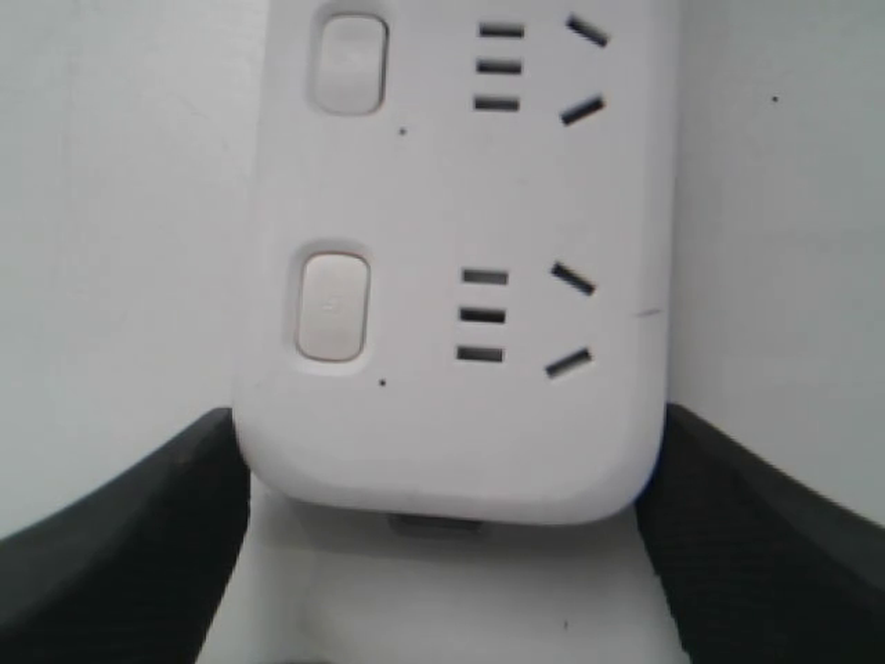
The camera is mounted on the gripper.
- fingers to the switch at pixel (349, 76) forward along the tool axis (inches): 0.9
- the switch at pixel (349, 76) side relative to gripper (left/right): left
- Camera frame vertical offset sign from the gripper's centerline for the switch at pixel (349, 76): up
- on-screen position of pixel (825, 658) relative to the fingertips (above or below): below
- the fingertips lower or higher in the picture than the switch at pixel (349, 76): lower
